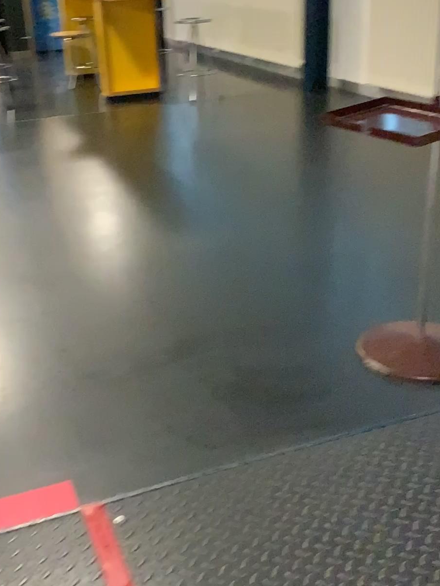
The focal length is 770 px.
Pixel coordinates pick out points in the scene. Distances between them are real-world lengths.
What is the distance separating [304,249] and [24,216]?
52.4 inches

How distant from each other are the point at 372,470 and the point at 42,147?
3.55 metres

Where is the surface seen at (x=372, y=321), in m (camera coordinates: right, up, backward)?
(0.47, -0.09, -2.40)

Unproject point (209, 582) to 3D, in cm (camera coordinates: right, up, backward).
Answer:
(-2, -54, -144)

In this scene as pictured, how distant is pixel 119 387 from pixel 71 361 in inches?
8.5

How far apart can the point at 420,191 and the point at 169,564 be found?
8.43ft

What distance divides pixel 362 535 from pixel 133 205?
7.60ft

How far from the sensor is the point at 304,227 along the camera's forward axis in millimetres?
3223

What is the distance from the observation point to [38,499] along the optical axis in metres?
1.69

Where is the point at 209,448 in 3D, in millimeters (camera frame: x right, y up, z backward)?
(-24, -371, -1843)

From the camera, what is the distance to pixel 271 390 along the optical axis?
2.06 m

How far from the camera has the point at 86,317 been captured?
8.21 feet

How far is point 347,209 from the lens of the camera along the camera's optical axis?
3.42 meters

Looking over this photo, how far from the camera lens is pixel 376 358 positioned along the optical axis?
2166 millimetres

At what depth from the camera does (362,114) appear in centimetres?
203

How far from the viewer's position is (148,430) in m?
1.92

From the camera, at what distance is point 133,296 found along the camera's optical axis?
264 cm
